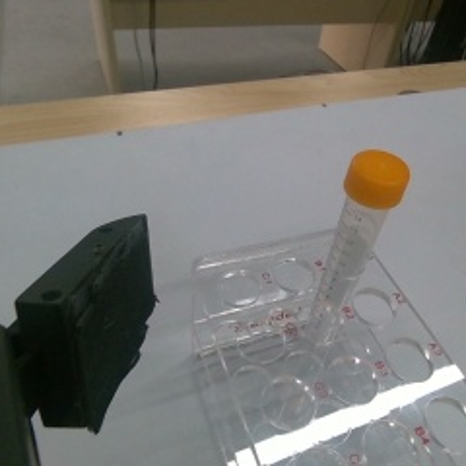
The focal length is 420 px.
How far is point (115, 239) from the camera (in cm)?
8.2
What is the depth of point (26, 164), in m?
0.308
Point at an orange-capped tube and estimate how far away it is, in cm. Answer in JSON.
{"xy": [377, 177], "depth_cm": 14.0}
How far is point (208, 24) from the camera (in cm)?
146.0
